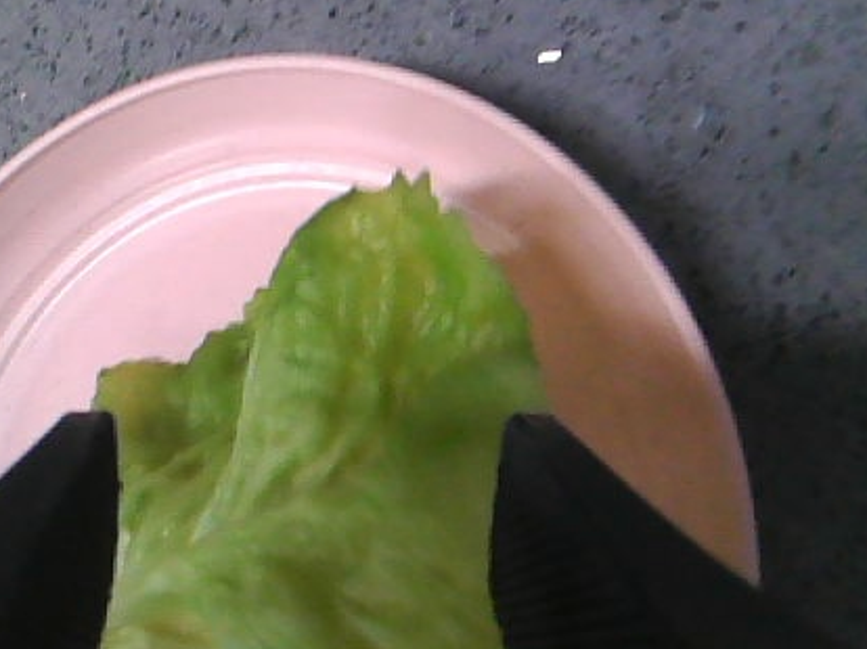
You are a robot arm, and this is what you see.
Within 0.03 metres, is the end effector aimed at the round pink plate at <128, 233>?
no

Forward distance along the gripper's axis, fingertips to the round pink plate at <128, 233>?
126 millimetres

